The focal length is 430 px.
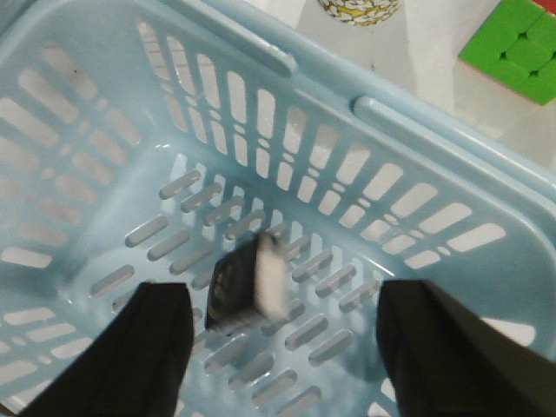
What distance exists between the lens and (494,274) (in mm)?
234

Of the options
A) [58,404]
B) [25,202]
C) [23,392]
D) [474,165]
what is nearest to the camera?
[58,404]

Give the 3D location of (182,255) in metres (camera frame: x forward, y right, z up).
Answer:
(0.351, -0.076, -0.047)

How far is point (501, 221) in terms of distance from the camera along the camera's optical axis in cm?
20.3

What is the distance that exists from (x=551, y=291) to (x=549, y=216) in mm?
37

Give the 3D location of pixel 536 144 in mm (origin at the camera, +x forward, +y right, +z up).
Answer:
(386, 234, 48)

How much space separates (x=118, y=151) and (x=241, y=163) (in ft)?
0.308

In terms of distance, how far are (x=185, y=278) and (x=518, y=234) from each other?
0.790 feet

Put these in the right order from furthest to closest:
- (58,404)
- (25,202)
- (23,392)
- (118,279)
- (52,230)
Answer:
1. (118,279)
2. (52,230)
3. (25,202)
4. (23,392)
5. (58,404)

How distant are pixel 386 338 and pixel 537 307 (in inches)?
5.57

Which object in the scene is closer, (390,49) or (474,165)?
(474,165)

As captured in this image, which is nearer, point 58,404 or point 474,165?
point 58,404

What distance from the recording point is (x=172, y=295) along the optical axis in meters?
0.104

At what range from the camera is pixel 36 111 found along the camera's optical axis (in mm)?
240

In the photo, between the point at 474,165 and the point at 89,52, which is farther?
the point at 89,52

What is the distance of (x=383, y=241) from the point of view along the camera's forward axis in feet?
1.037

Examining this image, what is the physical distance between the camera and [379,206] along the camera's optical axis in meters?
0.267

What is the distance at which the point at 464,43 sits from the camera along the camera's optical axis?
40.6 centimetres

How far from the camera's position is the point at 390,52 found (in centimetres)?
40.4

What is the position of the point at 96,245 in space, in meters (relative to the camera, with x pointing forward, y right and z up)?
(0.348, -0.144, -0.038)

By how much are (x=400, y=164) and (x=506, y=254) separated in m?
0.071

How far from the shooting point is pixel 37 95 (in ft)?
0.769
